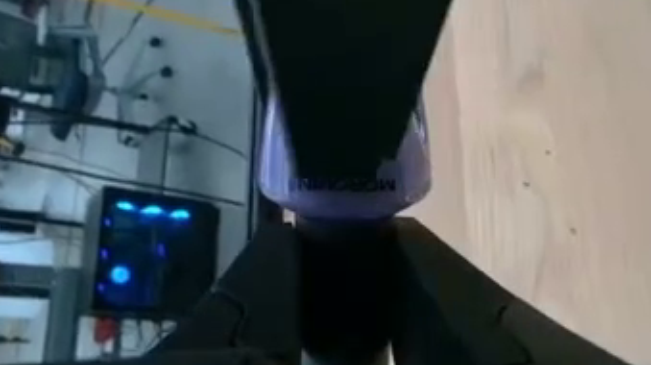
A string stretched from pixel column 615, row 112 to pixel column 154, row 114 would measure 3.37 m.
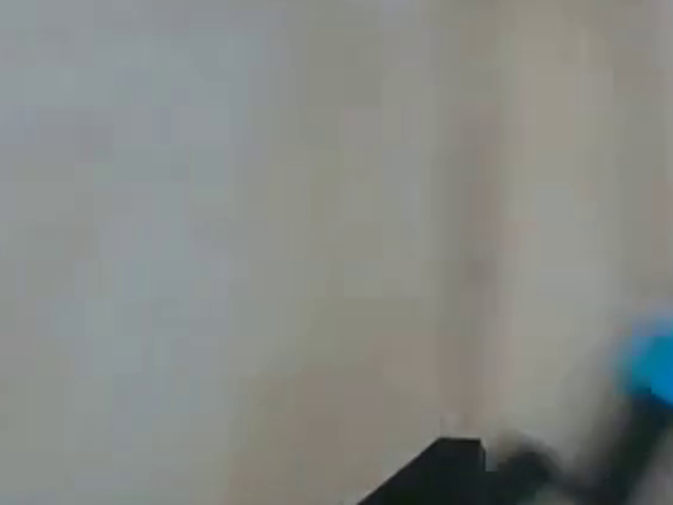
A string stretched from pixel column 143, row 410 to pixel column 429, row 407 would measure 0.06 m.
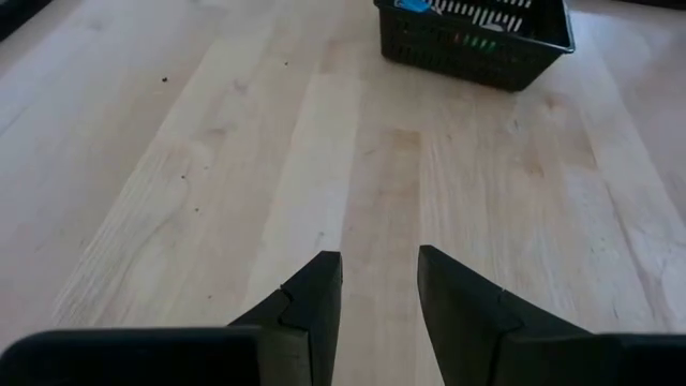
A string stretched from pixel column 375, row 266 to pixel column 370, row 153 would measure 0.09 m.
